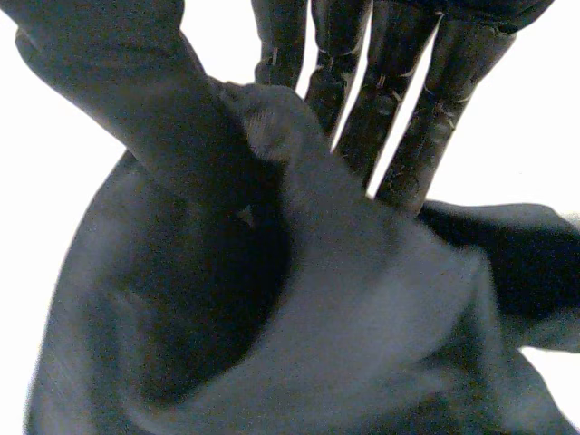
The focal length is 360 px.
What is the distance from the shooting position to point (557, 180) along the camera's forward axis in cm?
48.3

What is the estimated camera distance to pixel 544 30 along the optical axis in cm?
47.0

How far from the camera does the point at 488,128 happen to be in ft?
1.701

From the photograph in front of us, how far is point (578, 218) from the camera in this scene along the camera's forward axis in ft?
1.566

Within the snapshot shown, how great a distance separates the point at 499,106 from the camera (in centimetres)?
50.8

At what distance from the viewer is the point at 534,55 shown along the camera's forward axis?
1.571 feet

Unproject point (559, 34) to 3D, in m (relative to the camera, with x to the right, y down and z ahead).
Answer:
(0.356, -0.235, 0.462)

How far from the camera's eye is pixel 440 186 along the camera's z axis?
56.4 cm

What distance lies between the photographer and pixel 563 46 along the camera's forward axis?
46.2 centimetres

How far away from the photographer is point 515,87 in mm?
495

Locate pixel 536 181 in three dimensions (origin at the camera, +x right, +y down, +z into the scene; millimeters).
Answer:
(351, -46, 496)
